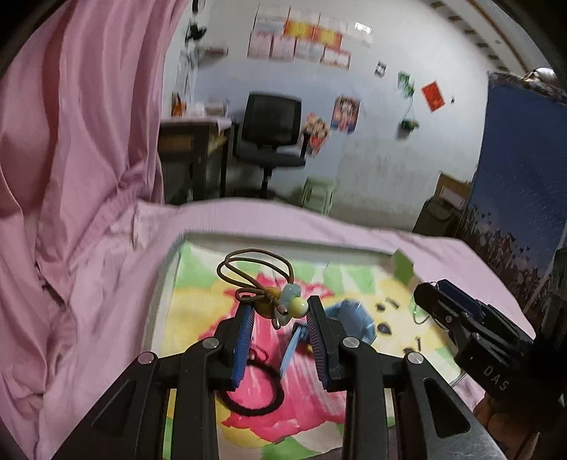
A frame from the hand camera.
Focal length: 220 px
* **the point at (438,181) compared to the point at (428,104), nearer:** the point at (438,181)
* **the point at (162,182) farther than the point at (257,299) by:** 0.66 m
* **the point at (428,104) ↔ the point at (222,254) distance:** 2.79 m
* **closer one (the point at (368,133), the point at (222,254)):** the point at (222,254)
